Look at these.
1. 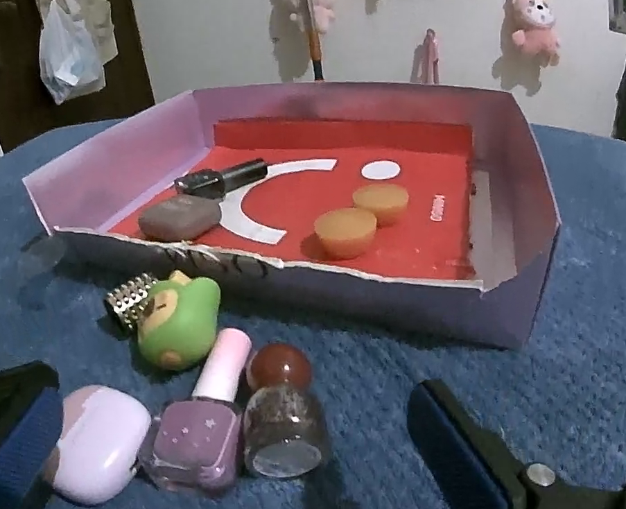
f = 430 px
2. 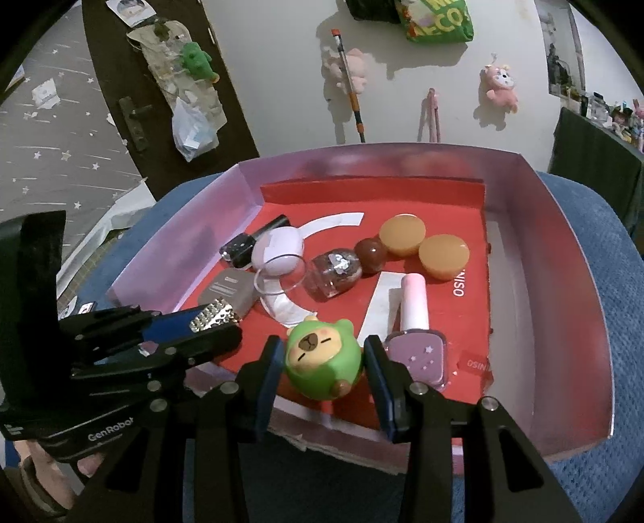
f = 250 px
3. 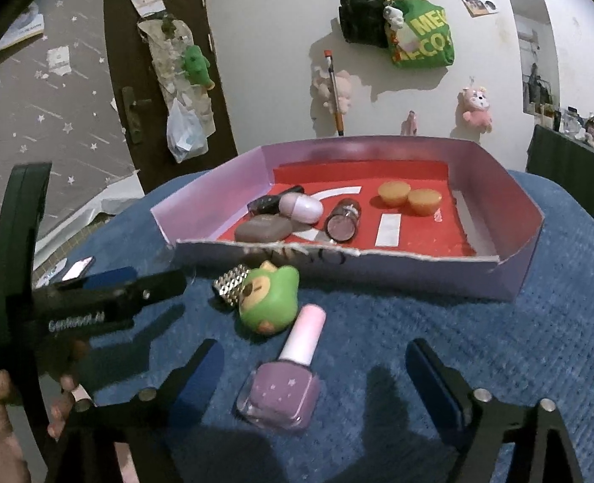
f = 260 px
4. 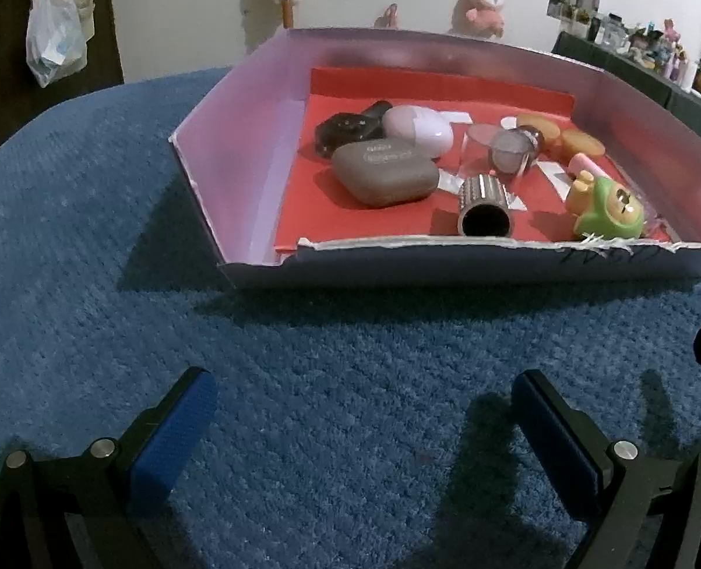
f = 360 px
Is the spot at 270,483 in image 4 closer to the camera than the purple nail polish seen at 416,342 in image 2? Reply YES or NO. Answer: YES.
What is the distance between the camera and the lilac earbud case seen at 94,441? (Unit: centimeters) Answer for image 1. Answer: 13.2 centimeters.
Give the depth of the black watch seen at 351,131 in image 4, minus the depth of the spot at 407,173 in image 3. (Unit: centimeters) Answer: -11.2 centimeters.
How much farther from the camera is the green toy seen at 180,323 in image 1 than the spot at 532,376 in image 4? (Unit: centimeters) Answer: 7.7 centimeters.
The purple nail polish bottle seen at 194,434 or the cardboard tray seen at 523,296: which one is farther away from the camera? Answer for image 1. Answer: The cardboard tray.
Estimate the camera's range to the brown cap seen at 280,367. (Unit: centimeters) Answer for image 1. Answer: 16.2 centimeters.
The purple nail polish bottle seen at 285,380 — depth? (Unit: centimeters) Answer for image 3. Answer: 11.2 centimeters.
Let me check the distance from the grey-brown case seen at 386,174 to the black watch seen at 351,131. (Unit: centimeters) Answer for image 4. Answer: 5.7 centimeters.
